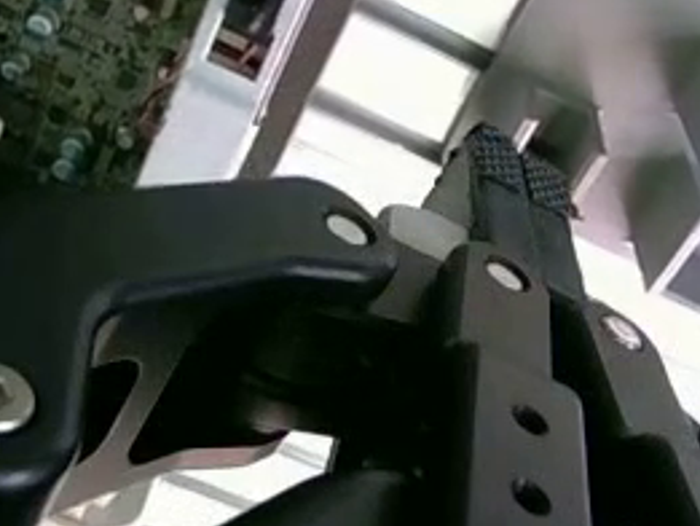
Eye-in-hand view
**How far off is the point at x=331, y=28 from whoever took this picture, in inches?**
14.0 inches.

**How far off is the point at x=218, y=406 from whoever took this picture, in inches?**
4.3 inches.

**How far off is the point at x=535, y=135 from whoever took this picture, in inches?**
14.5 inches.

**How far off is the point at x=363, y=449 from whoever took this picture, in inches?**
4.3 inches.

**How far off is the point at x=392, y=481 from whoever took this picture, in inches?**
3.4 inches.

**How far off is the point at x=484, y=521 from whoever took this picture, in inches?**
3.0 inches.

